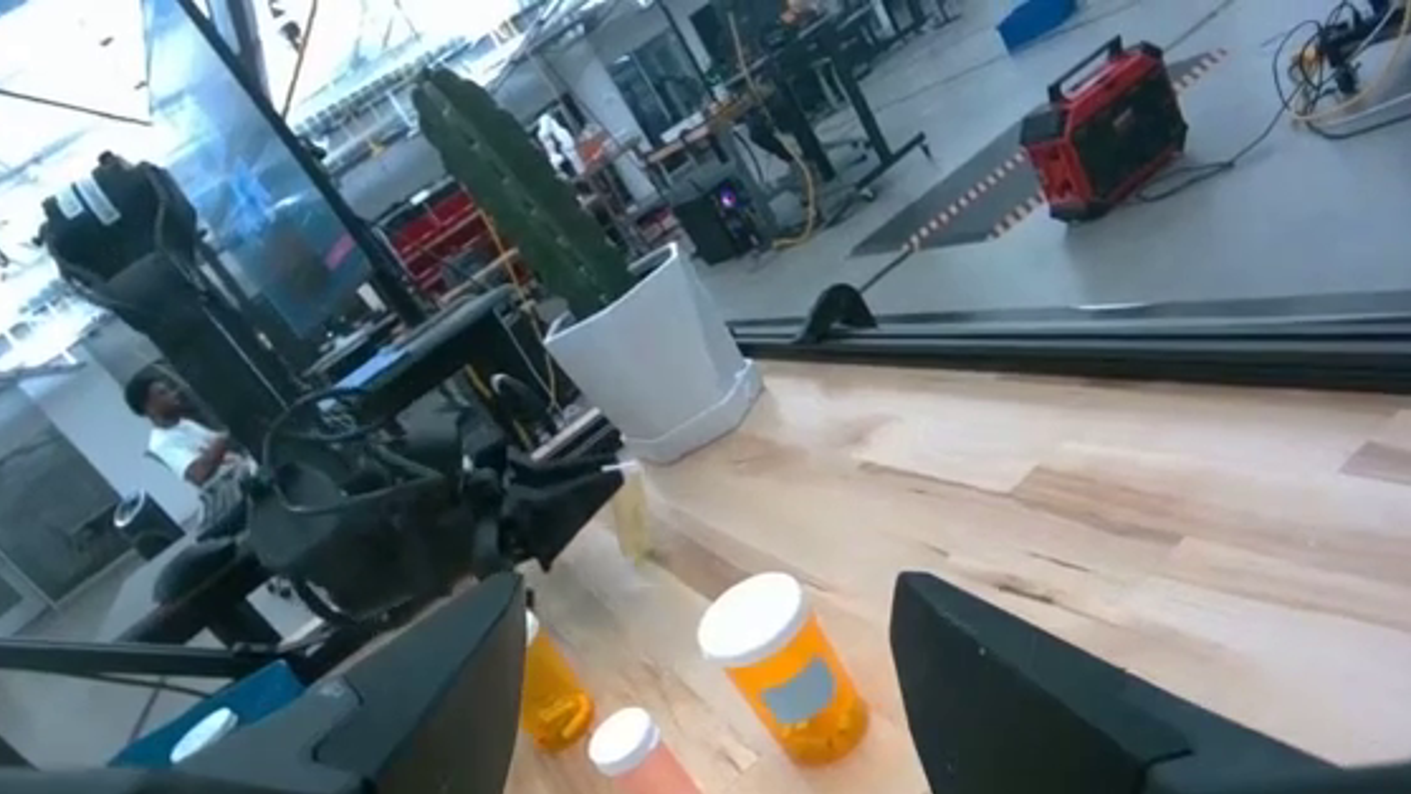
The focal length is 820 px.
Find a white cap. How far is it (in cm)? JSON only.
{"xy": [757, 615], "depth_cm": 31.4}
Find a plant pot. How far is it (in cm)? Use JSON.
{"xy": [651, 357], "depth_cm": 64.8}
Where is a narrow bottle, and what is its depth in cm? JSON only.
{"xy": [633, 759], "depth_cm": 29.7}
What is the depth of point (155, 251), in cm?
53.0
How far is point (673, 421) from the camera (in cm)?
67.2
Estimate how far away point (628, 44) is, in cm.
477.6
